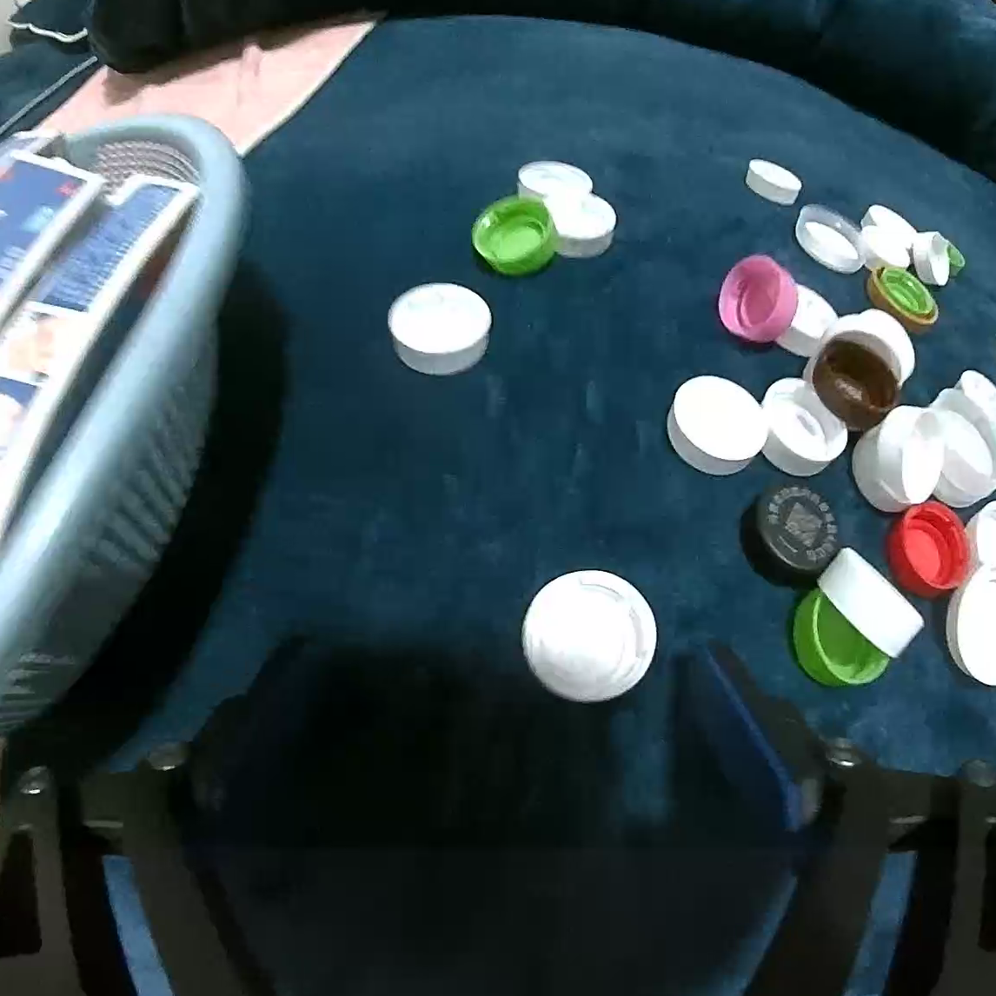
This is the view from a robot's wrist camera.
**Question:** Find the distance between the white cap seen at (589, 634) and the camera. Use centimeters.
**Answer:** 11.9 centimeters.

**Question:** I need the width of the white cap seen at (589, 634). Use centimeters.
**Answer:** 3.1 centimeters.

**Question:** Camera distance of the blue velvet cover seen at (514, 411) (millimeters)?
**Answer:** 154 millimeters.

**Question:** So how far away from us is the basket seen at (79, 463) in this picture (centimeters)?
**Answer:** 6.6 centimeters.

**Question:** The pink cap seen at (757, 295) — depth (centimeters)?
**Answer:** 16.3 centimeters.

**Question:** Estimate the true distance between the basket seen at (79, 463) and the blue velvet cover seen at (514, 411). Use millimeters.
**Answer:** 115 millimeters.

